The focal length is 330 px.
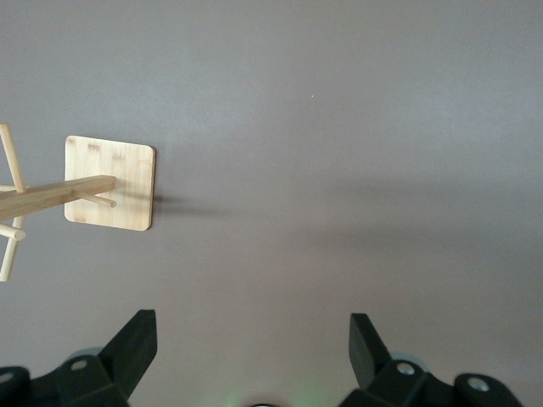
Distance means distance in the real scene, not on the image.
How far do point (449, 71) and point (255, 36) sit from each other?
34.1cm

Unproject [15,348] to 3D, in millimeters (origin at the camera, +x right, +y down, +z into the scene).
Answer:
(-535, 292, 676)

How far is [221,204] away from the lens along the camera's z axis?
0.615 m

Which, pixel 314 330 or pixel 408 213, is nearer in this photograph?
pixel 408 213

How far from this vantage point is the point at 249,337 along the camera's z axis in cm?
66.3

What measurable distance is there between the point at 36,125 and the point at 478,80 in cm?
79.3

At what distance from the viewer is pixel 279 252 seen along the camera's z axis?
24.80 inches

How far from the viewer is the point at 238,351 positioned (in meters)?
0.670

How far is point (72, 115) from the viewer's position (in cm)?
59.0

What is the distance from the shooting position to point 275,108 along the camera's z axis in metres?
0.583

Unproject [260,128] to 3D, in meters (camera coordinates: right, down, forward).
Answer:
(-0.025, -0.141, 0.589)

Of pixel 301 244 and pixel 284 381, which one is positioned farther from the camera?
pixel 284 381

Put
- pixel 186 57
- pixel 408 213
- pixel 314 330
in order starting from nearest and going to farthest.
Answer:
pixel 186 57
pixel 408 213
pixel 314 330

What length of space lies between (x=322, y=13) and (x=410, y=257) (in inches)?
18.37

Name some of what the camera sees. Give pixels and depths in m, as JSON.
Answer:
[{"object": "wooden mug stand", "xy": [111, 181], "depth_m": 0.590}]

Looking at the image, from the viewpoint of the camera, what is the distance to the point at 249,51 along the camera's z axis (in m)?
0.566

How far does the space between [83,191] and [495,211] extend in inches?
28.15

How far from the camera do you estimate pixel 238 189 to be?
0.610 meters
